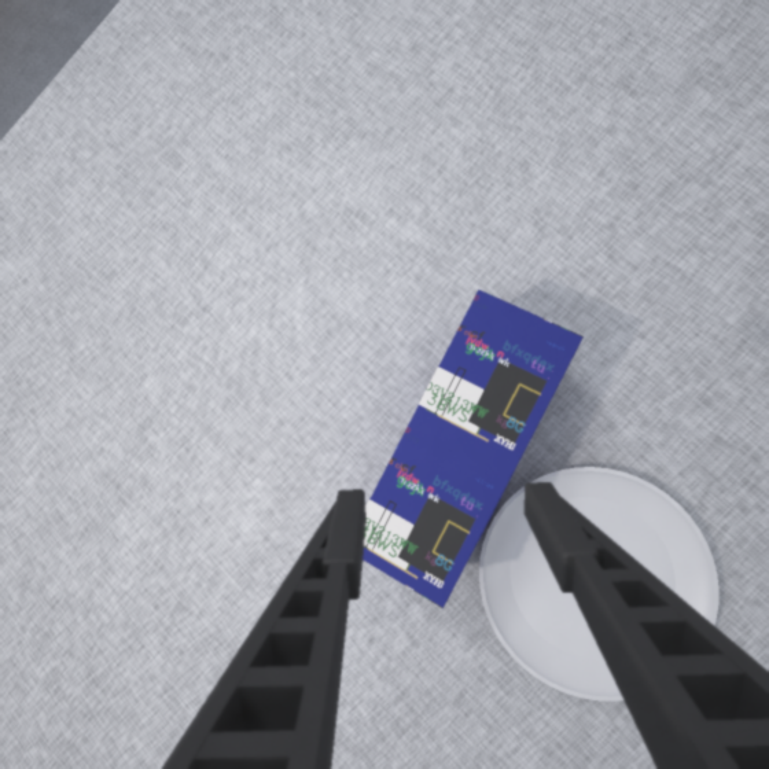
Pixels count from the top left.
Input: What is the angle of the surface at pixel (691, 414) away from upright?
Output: 90°
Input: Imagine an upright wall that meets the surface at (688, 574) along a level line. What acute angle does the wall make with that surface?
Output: 68°
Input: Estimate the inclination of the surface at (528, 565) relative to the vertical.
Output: 90°
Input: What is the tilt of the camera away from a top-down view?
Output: 11°
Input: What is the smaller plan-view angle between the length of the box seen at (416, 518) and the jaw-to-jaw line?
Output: 60°
